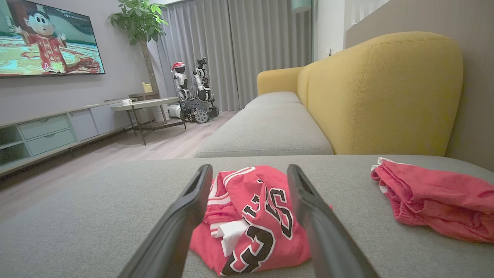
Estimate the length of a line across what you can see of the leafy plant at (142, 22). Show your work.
Real span ≈ 84.5 cm
Edges: (110, 22), (166, 22)
Apparent span = 166 - 110 = 56 px
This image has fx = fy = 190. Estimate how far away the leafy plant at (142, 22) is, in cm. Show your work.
Distance from the camera = focal length · real span / apparent span = 190 · 84.5 / 56 = 286.7 cm
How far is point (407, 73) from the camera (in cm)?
50.6
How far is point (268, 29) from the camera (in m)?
3.291
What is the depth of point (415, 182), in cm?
25.6
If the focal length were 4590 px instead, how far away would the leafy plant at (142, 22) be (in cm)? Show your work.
Distance from the camera = focal length · real span / apparent span = 4590 · 84.5 / 56 = 6926.0 cm
